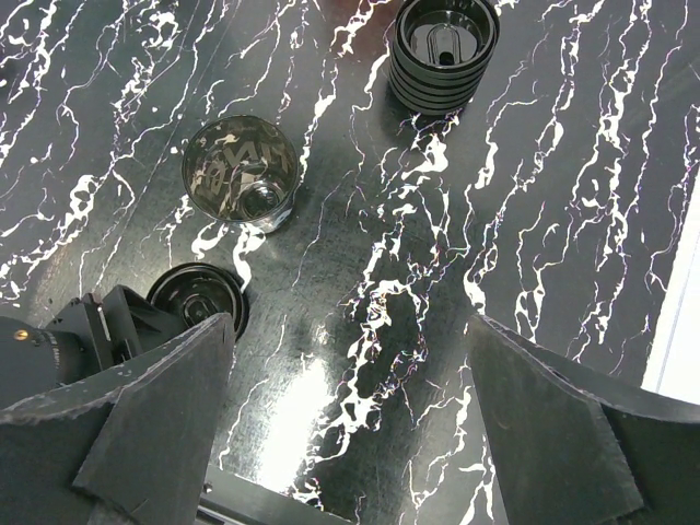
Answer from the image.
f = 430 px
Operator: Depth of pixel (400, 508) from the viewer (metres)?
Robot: 0.378 metres.
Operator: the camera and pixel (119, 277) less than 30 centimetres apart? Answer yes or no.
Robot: No.
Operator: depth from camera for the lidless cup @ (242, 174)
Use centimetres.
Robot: 42.1 centimetres.
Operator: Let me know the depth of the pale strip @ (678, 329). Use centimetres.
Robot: 41.0 centimetres.
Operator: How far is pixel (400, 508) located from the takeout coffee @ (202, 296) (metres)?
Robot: 0.262 metres.
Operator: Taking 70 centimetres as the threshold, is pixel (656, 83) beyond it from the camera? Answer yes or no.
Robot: No.
